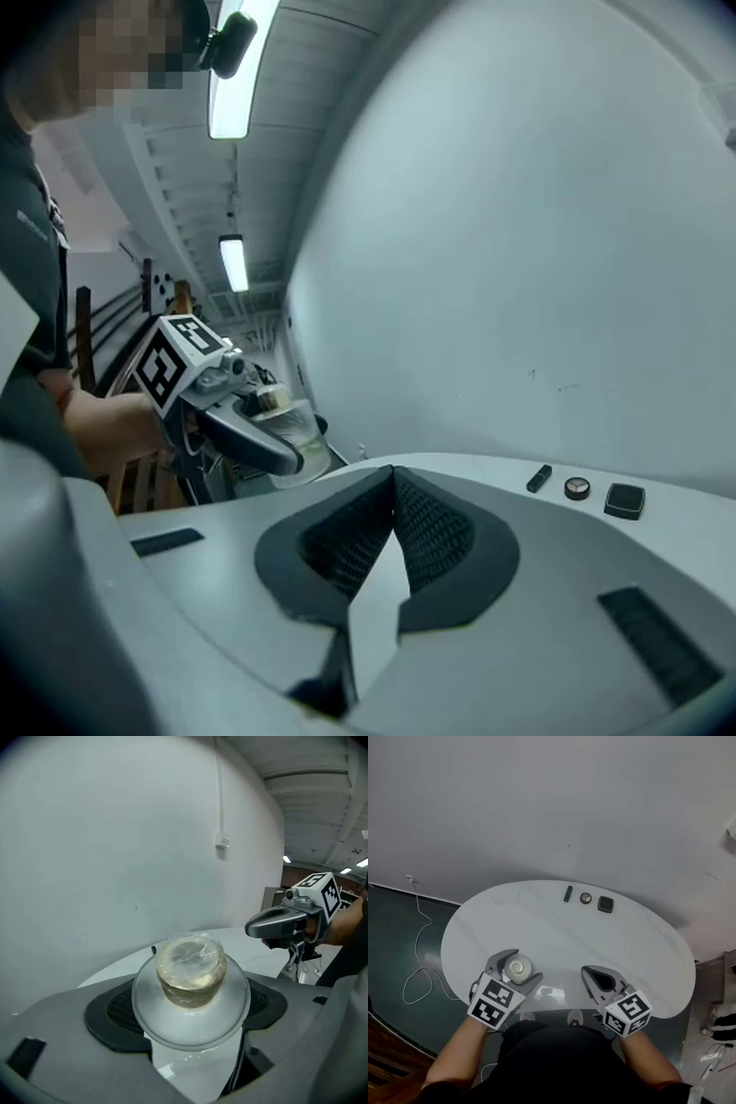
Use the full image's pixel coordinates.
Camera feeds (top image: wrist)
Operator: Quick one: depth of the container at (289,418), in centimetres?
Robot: 20.0 centimetres
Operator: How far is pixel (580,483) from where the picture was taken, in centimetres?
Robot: 25.8 centimetres
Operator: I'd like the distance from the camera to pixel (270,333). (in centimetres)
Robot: 427.6 centimetres
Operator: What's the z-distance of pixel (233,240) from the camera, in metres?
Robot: 1.501 metres
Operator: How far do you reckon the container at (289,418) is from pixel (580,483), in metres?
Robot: 0.488 metres
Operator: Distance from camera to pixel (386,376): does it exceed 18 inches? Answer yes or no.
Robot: yes
